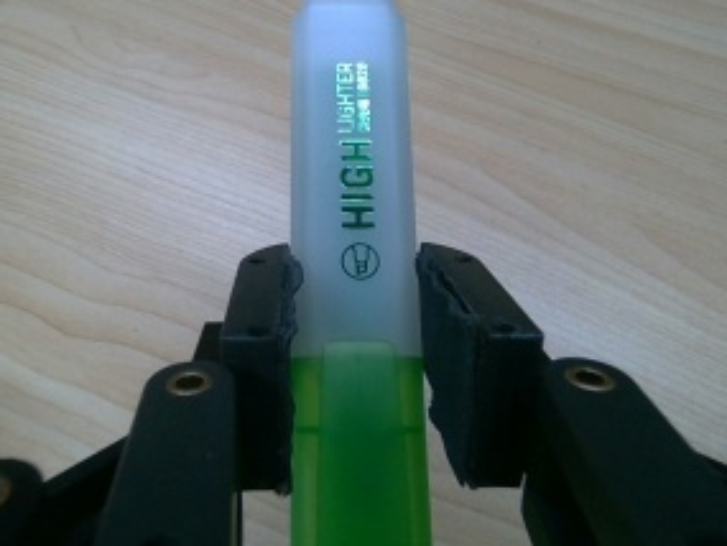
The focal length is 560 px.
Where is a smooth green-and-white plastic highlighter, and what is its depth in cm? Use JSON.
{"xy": [358, 417], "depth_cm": 8.4}
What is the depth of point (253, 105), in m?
0.239
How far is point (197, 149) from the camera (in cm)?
23.0
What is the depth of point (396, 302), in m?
0.093
